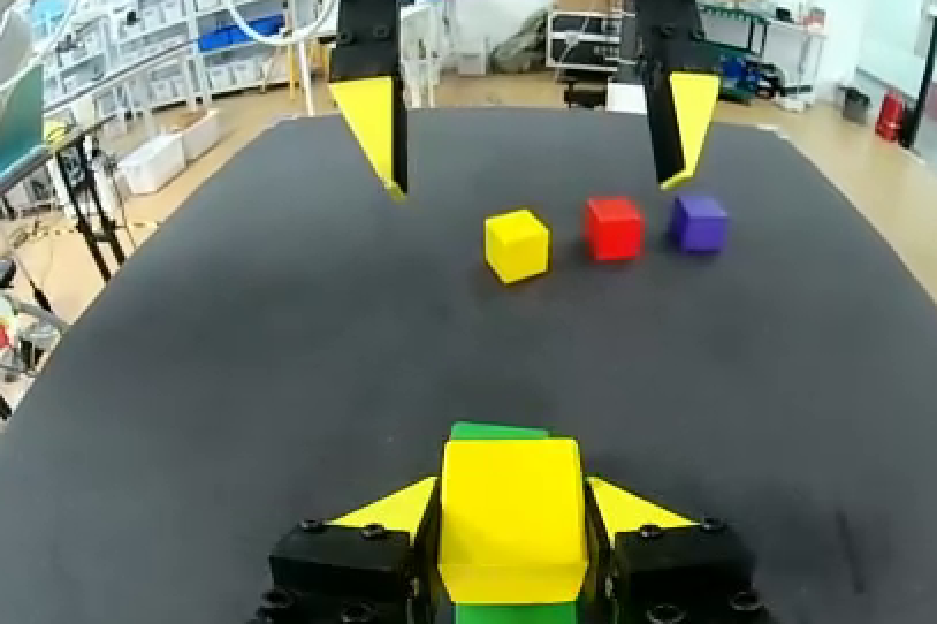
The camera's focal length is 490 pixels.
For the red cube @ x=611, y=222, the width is 4 centimeters.
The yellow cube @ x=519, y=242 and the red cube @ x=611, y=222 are 6 centimeters apart.
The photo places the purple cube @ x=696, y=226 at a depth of 32 centimeters.
